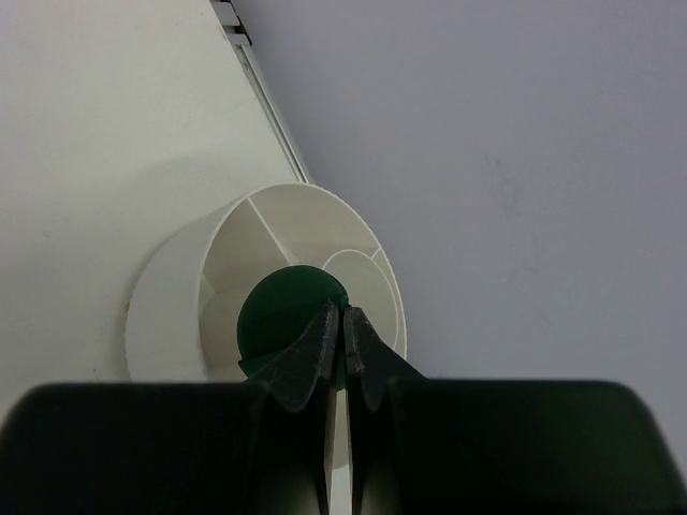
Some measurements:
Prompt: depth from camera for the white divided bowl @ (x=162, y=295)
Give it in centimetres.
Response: Depth: 18.9 centimetres.

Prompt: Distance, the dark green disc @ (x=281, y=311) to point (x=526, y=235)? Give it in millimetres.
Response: Close to 274 millimetres.

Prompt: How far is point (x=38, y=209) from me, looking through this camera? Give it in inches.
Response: 8.4 inches, roughly.

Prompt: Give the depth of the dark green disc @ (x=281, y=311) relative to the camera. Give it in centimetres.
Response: I'd estimate 15.3 centimetres.

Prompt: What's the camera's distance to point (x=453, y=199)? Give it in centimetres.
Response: It's 37.6 centimetres away.

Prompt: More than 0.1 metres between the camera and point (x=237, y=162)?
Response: Yep

